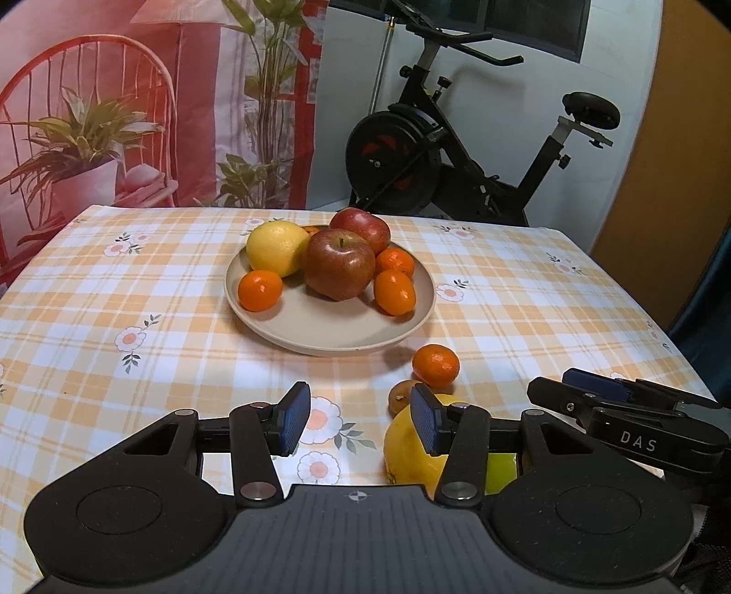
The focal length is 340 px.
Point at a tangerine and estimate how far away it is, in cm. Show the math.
Pixel: (260, 287)
Edges: (237, 291), (282, 291)
Size in the image = 282 - 237 = 45 px
Real size ≈ 3.9 cm
Depth = focal length × real size / size in the image = 340 × 3.9 / 45 = 29.5 cm
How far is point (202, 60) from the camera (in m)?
0.52
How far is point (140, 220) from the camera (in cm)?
41.4
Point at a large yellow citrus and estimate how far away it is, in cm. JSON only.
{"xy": [275, 246], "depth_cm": 30.2}
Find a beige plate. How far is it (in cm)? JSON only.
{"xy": [305, 322], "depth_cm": 29.3}
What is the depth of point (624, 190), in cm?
59.9
